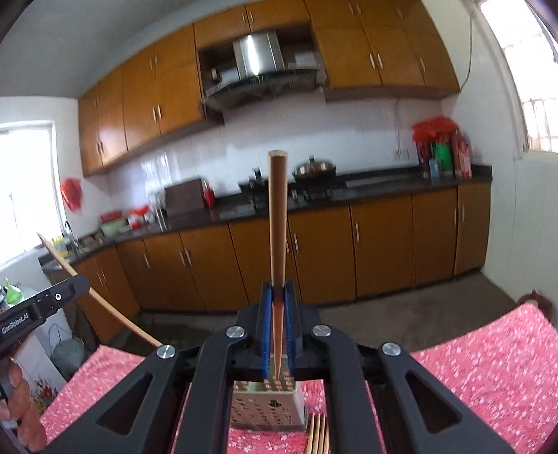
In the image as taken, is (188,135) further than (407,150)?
Yes

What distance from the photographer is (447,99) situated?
133.0cm

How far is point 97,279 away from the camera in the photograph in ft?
4.364

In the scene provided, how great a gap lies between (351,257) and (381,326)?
1.585 ft

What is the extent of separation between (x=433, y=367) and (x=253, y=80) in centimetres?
162.7

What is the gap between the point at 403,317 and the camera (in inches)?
47.16

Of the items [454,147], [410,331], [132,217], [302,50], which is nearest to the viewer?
[410,331]

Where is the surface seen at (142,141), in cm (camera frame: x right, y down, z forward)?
(-113.3, -71.9, 153.4)

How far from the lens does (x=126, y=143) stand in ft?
5.102

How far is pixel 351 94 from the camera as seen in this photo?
4.683 ft

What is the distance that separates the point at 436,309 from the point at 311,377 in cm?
157.0

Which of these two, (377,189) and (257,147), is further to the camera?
(257,147)

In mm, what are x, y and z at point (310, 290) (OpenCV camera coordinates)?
(210, 428, 1476)

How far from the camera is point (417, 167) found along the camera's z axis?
1644 millimetres

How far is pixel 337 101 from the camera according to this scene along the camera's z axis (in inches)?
63.19

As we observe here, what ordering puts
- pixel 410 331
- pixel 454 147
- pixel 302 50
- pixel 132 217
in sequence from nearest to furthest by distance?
pixel 410 331 < pixel 454 147 < pixel 302 50 < pixel 132 217

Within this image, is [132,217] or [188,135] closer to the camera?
[188,135]

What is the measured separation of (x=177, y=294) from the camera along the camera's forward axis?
64.30 inches

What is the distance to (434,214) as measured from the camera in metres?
1.215

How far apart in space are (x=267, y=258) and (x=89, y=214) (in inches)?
80.51

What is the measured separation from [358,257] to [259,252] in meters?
0.634

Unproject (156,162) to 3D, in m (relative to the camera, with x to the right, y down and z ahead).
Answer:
(-1.238, -0.656, 1.974)

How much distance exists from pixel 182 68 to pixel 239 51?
0.468 m
